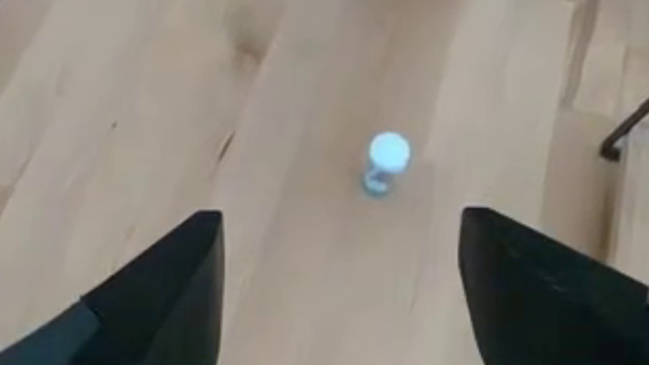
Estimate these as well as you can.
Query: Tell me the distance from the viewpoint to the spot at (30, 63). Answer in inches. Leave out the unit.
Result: 20.9
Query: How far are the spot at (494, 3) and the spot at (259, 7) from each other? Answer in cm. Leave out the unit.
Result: 20.3
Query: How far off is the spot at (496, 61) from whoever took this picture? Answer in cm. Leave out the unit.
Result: 56.1
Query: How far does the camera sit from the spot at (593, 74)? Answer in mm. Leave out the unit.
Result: 564
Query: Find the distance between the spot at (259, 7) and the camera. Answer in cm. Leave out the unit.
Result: 56.4
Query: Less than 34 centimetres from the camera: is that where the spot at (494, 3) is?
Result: nope
